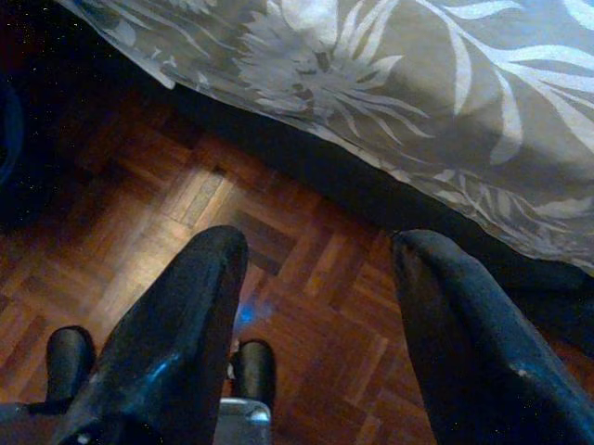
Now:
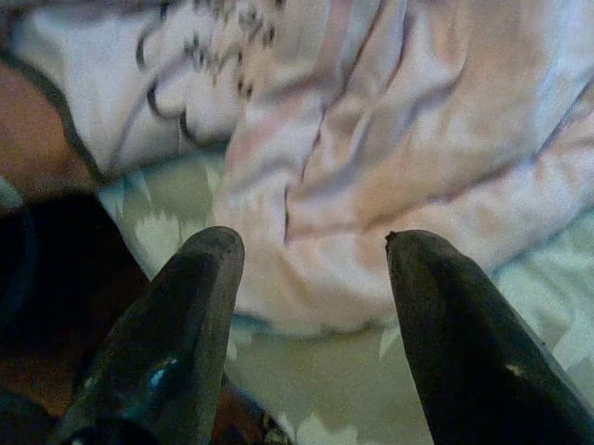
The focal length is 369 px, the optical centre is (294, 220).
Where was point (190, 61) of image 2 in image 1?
out of view
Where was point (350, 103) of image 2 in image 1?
out of view
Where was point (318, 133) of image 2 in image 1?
out of view
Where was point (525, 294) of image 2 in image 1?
out of view
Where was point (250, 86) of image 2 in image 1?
out of view
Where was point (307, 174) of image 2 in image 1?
out of view
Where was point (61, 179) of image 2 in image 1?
out of view
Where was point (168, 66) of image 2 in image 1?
out of view
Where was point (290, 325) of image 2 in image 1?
out of view
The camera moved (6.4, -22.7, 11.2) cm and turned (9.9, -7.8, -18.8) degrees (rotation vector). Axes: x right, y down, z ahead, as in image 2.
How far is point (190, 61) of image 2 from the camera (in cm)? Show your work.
In image 1: out of view, so can't triangulate
Depth ≈ 19.1 cm
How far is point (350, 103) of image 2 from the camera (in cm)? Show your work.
In image 1: out of view, so can't triangulate
Depth ≈ 17.6 cm
